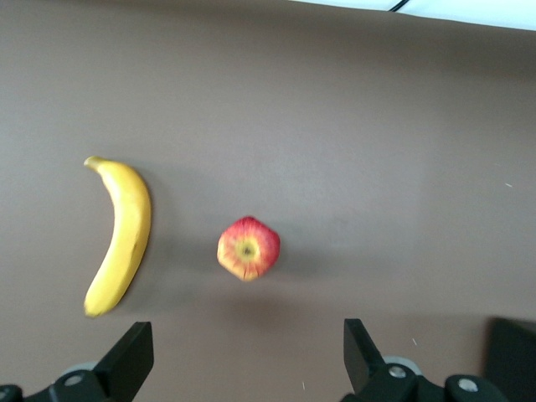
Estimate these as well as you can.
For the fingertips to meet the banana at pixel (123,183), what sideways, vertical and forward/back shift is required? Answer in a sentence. The three-part move needed to put the fingertips on the banana at pixel (123,183) is 16.2 cm left, 6.8 cm up and 21.9 cm forward.
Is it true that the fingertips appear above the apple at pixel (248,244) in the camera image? No.
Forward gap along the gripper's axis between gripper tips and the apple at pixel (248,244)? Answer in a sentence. The approach-axis offset between the TCP and the apple at pixel (248,244) is 18.1 cm.
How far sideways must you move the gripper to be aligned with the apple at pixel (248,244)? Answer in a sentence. To be in line with the apple at pixel (248,244), the fingertips should slide 1.4 cm left.
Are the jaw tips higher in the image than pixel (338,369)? Yes.
